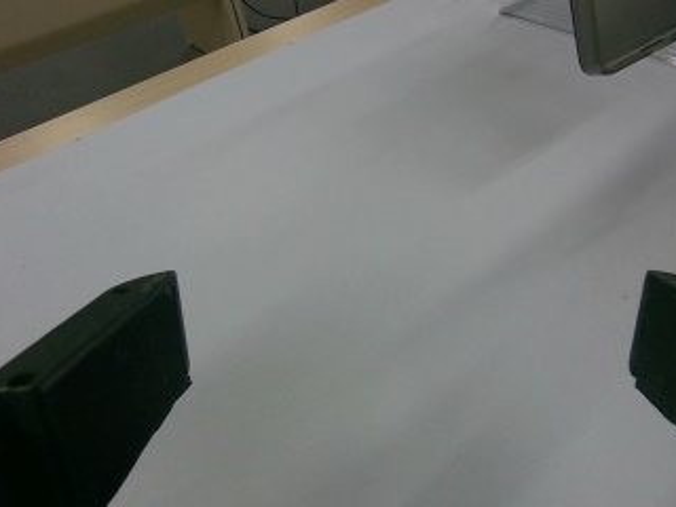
Estimate how far from the lens the point at (x=216, y=96) is.
382 millimeters
Estimate how far from the lens the point at (x=5, y=271) is.
275 millimeters
Estimate how far from the lens the point at (x=630, y=117) is.
299 millimeters
Estimate how far from the lens the point at (x=518, y=81) is.
345 millimeters
Estimate how far from the lens the point at (x=470, y=480) is.
166 millimeters
